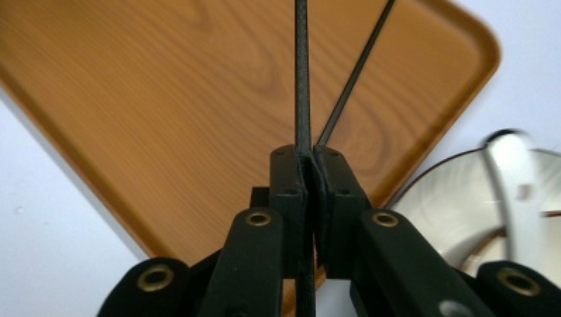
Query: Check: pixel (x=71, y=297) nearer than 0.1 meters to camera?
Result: no
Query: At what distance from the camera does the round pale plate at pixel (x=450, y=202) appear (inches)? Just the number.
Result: 6.7
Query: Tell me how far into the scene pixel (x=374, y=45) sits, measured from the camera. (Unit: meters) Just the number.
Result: 0.220
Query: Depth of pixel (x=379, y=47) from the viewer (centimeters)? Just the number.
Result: 22.0
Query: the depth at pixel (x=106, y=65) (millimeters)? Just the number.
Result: 200
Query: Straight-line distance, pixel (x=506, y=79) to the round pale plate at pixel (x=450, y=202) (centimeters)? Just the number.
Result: 11.7
